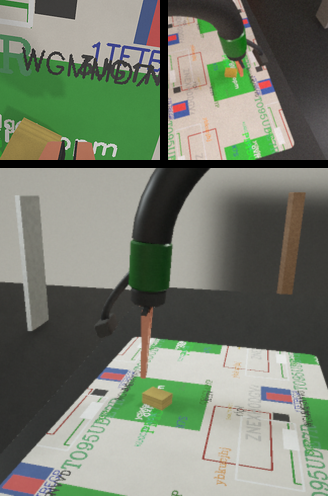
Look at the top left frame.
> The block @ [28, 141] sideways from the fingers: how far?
2.7 cm to the left
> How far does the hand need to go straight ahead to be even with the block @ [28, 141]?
around 1.3 cm
